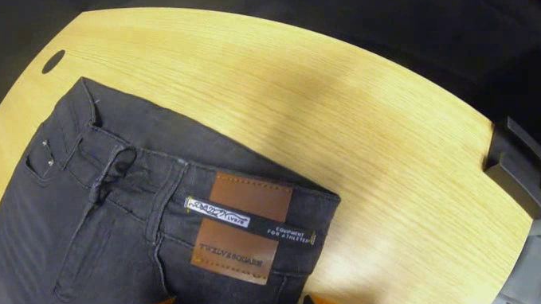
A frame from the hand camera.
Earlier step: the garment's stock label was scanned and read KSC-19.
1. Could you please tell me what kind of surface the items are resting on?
A light wood-grain tabletop
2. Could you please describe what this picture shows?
A pair of dark jeans with a brown patch and a printed band at the waist lies on a light wooden table with a curved edge.
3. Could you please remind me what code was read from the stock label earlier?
KSC-19
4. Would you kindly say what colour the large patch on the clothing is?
Brown
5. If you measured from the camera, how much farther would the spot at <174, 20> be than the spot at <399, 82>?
About 66 millimeters.
